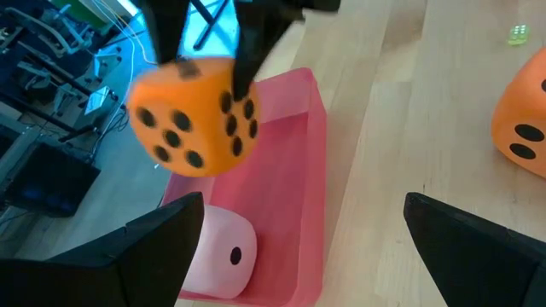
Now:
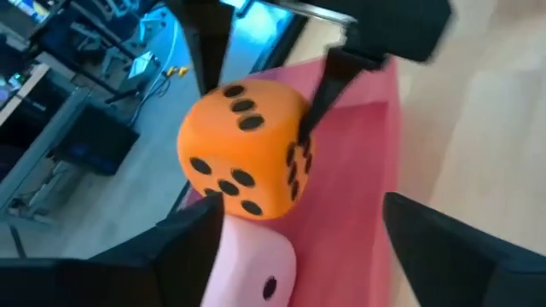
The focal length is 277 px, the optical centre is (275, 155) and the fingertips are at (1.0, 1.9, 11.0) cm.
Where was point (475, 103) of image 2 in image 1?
[373, 108]
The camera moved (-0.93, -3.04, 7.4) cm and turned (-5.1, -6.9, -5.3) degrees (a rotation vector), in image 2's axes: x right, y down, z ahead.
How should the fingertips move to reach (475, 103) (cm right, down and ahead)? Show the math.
In image 1: (373, 108)
Lens distortion: small
With the camera's turn undone = (373, 108) rotated by (5.1, 6.9, 5.3) degrees = (420, 91)
Parallax in x = 420 - 475 = -55 px
Pixels from centre = 420 - 275 = 145 px
Depth = (focal length · move right - pixels from centre · move ahead) / parallax = (277 · (-0.93) - 145 · 7.4) / (-55) = (-257.61 - 1073) / (-55) = -1330.61 / (-55) = 24.2 cm
Right of the camera ≈ 17.7 cm
Down from the camera ≈ -4.6 cm
From the fingertips = (right, down, depth) - fingertips = (17.7, -4.6, 24.2) - (1.0, 1.9, 11.0) = (16.7, -6.5, 13.2) cm
If I closed now, would that point be between the fingertips? no
